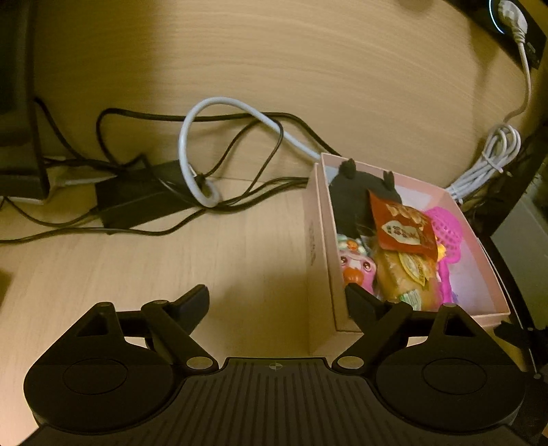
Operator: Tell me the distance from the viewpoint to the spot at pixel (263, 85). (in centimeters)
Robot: 22.9 cm
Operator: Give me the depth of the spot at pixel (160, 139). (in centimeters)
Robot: 25.2 cm
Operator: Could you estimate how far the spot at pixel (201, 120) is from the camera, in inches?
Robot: 9.4 in
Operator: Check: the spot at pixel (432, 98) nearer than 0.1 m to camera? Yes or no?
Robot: no
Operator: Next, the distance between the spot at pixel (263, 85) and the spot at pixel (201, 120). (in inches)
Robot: 2.8 in
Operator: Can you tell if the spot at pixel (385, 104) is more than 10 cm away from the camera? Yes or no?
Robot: yes
